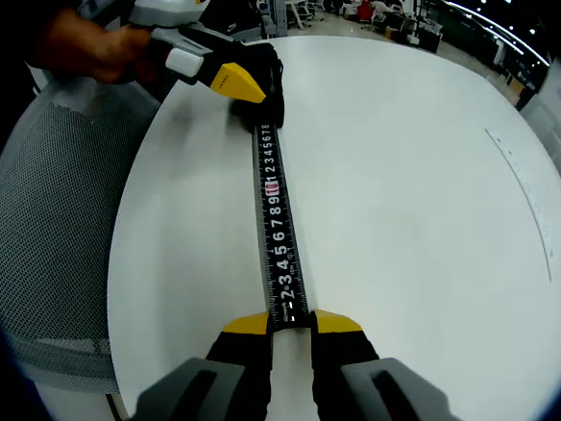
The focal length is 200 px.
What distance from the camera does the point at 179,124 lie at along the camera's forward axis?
0.242 m

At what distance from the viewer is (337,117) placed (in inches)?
8.34

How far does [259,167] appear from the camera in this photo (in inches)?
6.40

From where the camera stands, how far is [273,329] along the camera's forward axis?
9.9 centimetres

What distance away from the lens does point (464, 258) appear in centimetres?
12.2

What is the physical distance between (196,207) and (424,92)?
39.4cm

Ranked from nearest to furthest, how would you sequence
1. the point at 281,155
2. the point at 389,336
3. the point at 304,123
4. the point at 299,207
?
the point at 389,336
the point at 299,207
the point at 281,155
the point at 304,123

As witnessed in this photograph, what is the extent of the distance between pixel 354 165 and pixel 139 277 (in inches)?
8.89

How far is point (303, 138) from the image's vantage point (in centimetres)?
19.9

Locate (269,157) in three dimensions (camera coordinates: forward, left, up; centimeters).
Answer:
(17.0, 1.0, 4.6)

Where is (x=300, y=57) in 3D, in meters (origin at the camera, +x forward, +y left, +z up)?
(0.319, -0.034, 0.307)

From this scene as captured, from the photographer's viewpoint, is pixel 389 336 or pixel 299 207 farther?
pixel 299 207

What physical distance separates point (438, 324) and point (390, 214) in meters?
0.103

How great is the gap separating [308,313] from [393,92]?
32.0 centimetres

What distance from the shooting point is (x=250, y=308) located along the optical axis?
0.129 meters

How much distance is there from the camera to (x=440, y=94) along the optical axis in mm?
248

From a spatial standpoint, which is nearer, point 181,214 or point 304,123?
point 181,214

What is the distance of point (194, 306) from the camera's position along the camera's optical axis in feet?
0.434

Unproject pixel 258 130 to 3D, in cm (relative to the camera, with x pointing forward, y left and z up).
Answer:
(19.2, 2.2, 8.0)

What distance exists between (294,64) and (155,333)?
425 mm

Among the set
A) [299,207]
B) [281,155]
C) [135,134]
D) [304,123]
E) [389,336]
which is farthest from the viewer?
[135,134]

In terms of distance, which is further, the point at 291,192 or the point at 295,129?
the point at 295,129

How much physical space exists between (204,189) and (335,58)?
1.188 feet
